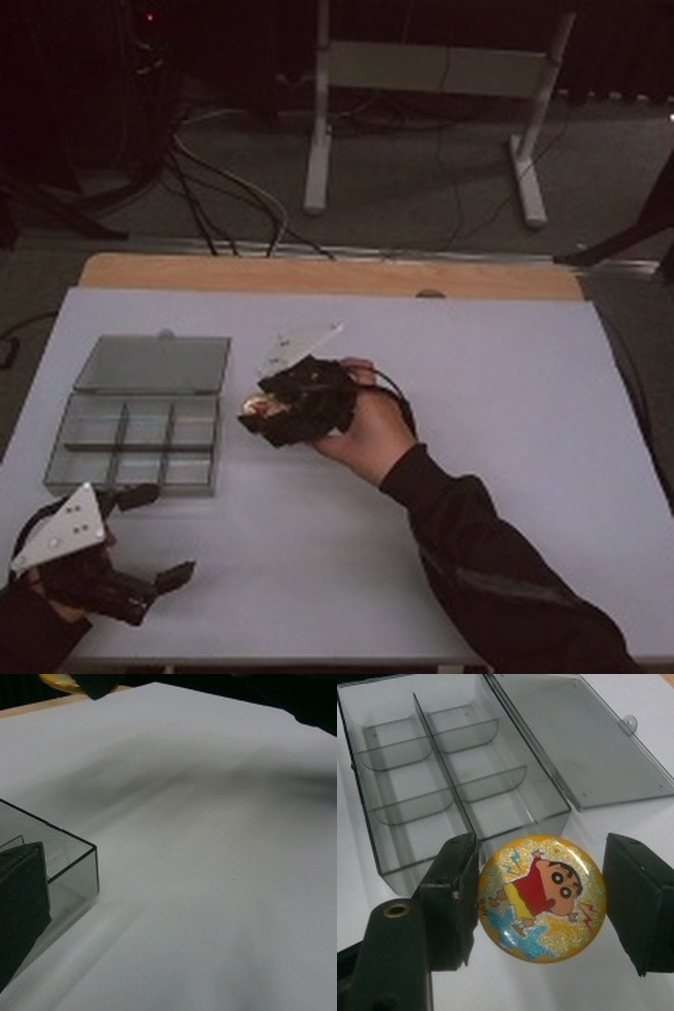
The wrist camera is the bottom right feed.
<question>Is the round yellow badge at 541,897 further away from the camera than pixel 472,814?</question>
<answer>nope</answer>
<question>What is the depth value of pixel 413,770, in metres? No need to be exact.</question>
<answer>0.26 metres</answer>
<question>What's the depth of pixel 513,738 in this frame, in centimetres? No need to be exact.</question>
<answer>25 centimetres</answer>
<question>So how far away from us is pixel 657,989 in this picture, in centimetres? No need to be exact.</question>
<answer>19 centimetres</answer>
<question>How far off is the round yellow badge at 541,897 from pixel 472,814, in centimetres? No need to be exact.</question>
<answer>16 centimetres</answer>
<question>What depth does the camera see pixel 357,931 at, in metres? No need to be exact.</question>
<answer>0.20 metres</answer>
